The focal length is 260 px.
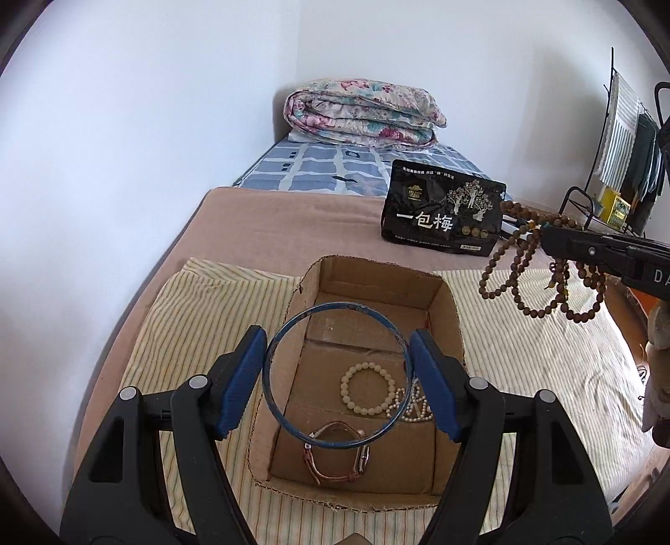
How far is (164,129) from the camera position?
32.7cm

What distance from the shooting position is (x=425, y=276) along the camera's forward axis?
1.004 feet

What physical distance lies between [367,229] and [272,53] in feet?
2.869

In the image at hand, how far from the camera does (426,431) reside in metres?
0.209

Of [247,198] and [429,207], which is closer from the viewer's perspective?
[429,207]

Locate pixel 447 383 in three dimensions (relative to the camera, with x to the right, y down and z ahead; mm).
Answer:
(37, 39, 74)

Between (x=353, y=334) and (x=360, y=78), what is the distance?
5.009ft

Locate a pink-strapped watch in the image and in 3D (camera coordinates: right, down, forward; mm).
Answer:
[335,461], at (0, 177, 184)

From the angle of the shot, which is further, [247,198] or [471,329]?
[247,198]

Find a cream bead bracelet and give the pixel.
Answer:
(367, 394)

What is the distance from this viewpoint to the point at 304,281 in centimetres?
28.2

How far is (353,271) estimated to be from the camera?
12.71 inches

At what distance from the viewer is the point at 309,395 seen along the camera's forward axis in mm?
238

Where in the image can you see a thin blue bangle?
[335,306]

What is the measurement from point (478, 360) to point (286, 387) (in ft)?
0.772

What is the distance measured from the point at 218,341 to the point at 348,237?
0.952 feet

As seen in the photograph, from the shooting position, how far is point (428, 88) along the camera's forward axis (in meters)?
1.254

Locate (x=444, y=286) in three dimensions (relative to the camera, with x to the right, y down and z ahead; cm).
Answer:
(13.4, 2.7, 29.7)

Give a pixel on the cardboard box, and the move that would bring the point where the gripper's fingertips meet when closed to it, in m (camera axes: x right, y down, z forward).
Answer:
[454, 312], offset (0.131, 0.018, 0.129)

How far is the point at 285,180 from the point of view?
68.8 centimetres

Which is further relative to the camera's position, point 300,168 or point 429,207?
point 300,168
